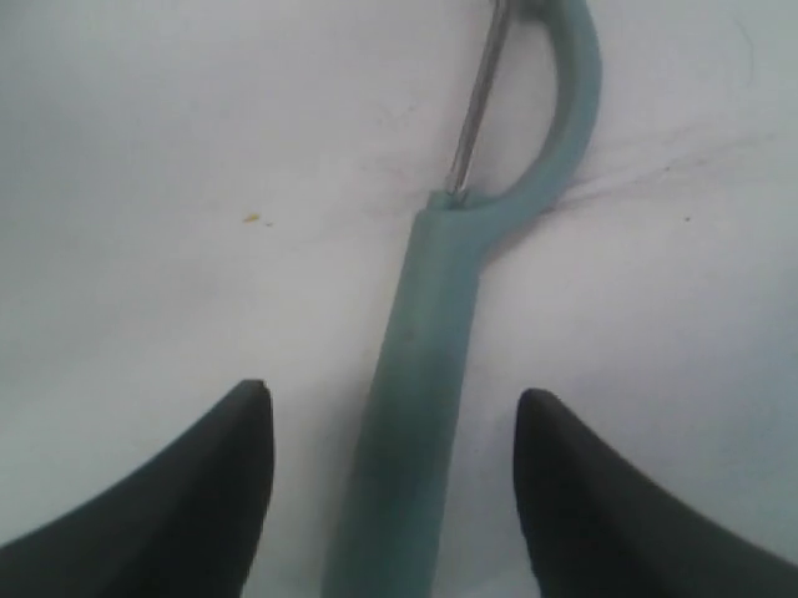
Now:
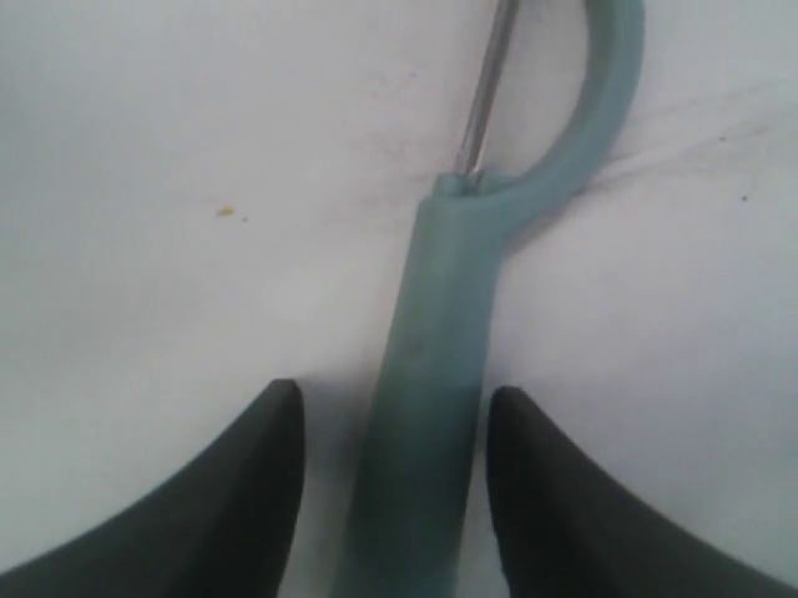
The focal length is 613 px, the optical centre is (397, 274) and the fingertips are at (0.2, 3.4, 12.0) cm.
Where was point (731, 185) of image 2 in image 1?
[678, 206]
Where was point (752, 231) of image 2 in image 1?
[696, 245]
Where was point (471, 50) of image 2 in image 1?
[462, 88]
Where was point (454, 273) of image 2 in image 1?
[441, 273]
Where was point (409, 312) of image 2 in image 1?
[403, 306]
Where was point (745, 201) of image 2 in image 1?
[688, 220]
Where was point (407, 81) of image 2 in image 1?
[407, 113]
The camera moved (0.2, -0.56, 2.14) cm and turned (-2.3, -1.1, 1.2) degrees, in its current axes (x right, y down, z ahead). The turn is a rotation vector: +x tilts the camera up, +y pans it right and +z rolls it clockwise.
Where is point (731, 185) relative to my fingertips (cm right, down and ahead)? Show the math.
Match in image 1: (678, 206)
Lens distortion: small
Without the rotation = (678, 206) rotated by (2.3, 1.1, -1.2) degrees = (692, 174)
Disparity in x = 692 - 731 = -39 px
Pixels from centre = 692 - 397 = 295 px
Depth = (focal length × move right - pixels from centre × move ahead) / disparity = (613 × 0.2 - 295 × 2.14) / (-39) = (122.6 - 631.3) / (-39) = -508.7 / (-39) = 13.0 cm
Right of the camera = (x - centre x) × depth / focal length = (731 - 397) × 13.0 / 613 = 7.1 cm
Down from the camera = (y - centre y) × depth / focal length = (185 - 274) × 13.0 / 613 = -1.9 cm
From the fingertips = (right, down, depth) - fingertips = (7.1, -1.9, 13.0) - (0.2, 3.4, 12.0) = (6.9, -5.3, 1.0) cm
Is that point where the fingertips would close? no
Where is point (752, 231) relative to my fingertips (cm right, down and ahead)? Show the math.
Match in image 1: (696, 245)
Lens distortion: small
Without the rotation = (696, 245) rotated by (2.3, 1.1, -1.2) degrees = (711, 213)
Disparity in x = 711 - 752 = -41 px
Pixels from centre = 711 - 397 = 314 px
Depth = (focal length × move right - pixels from centre × move ahead) / disparity = (613 × 0.2 - 314 × 2.14) / (-41) = (122.6 - 671.96) / (-41) = -549.36 / (-41) = 13.4 cm
Right of the camera = (x - centre x) × depth / focal length = (752 - 397) × 13.4 / 613 = 7.8 cm
Down from the camera = (y - centre y) × depth / focal length = (231 - 274) × 13.4 / 613 = -0.9 cm
From the fingertips = (right, down, depth) - fingertips = (7.8, -0.9, 13.4) - (0.2, 3.4, 12.0) = (7.6, -4.3, 1.4) cm
Is that point where the fingertips would close? no
